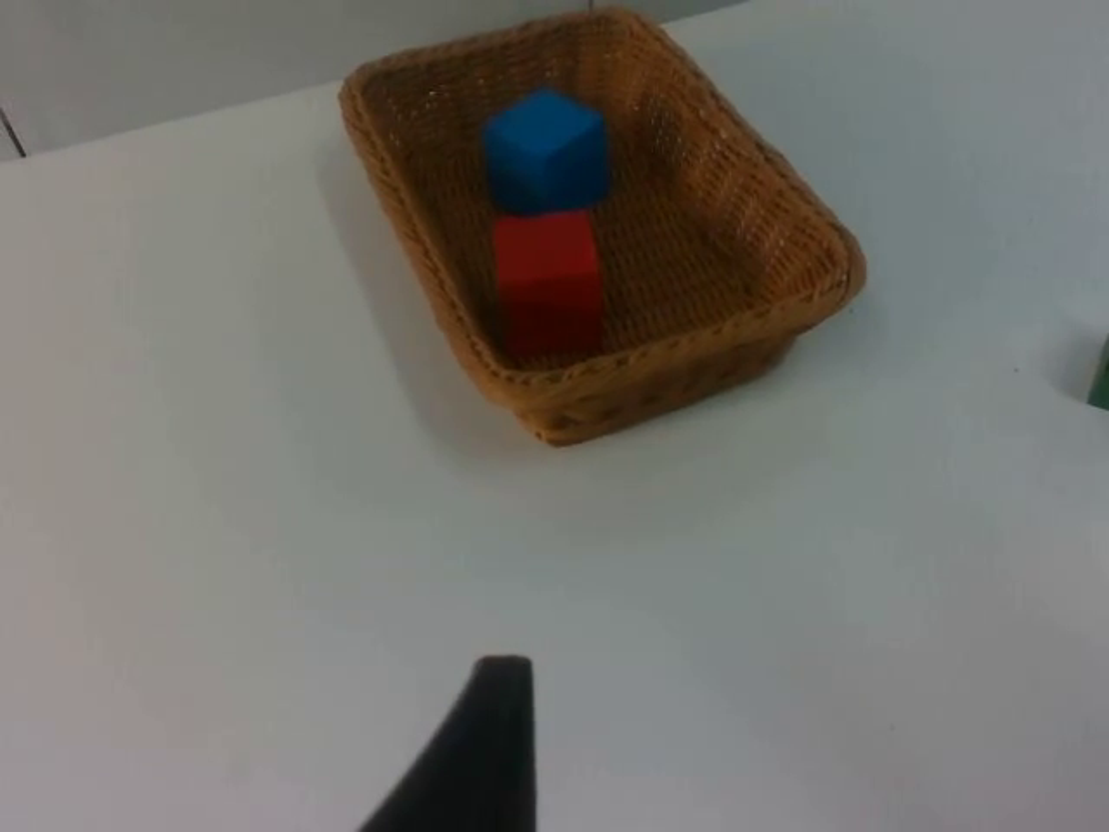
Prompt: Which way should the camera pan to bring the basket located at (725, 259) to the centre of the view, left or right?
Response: Right.

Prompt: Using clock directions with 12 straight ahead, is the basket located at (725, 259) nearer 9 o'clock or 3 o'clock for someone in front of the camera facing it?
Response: 9 o'clock.

